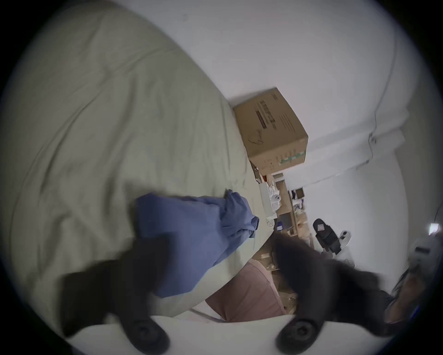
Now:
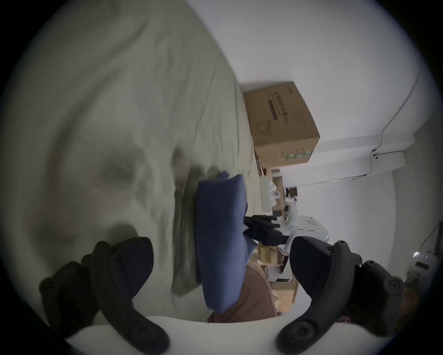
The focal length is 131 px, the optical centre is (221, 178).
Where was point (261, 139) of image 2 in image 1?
[254, 148]
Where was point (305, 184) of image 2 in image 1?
[311, 182]
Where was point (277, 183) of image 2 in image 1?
[280, 187]
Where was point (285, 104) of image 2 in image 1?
[271, 112]
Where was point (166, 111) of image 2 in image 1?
[165, 152]
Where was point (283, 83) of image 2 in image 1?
[267, 91]
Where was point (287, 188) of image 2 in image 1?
[293, 191]
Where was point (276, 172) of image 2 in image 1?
[278, 177]
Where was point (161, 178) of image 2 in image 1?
[169, 194]
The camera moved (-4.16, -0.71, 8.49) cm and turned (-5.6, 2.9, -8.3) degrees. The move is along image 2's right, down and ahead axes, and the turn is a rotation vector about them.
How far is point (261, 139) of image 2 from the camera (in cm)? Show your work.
In image 1: (254, 148)
Lens distortion: small
Corrected for the turn = (254, 148) rotated by (5.6, -2.9, 8.3) degrees = (253, 139)
Shift in x = 253 − 261 = -8 px, too small to triangulate
Depth by eye ≈ 88.7 cm
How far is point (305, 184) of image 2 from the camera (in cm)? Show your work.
In image 1: (311, 182)
Lens distortion: too large to triangulate
Depth by eye ≈ 279.6 cm
